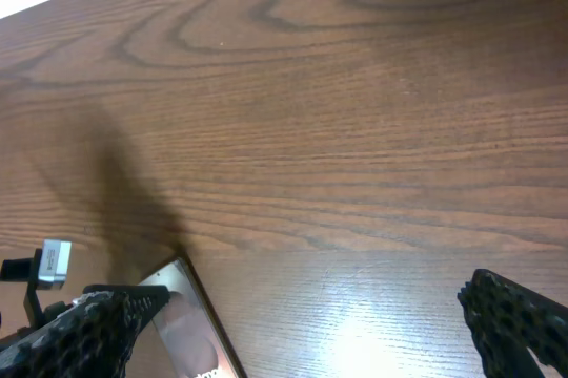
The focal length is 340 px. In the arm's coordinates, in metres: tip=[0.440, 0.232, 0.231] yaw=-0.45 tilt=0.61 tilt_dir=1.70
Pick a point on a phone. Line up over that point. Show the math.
Phone: at (203, 356)
Spot straight below the gripper: (376, 242)
Gap right in the picture ≈ -0.187 m
Gap up in the picture ≈ -0.131 m
Picture right, in the arm's axes = (cos(yaw), sin(yaw)) = (cos(-0.45), sin(-0.45)) = (0.900, -0.435)
Picture up, in the arm's axes = (-sin(yaw), cos(yaw)) = (0.435, 0.900)
Move = gap right · picture right + gap up · picture up = -0.187 · (0.900, -0.435) + (-0.131) · (0.435, 0.900) = (-0.225, -0.037) m
Goal = tip + move = (0.440, 0.232) + (-0.225, -0.037) = (0.215, 0.195) m
Length of the move = √((-0.225)² + (-0.037)²) = 0.228 m
Already lined up (within 0.02 m)? 0.228 ≥ 0.02, so no
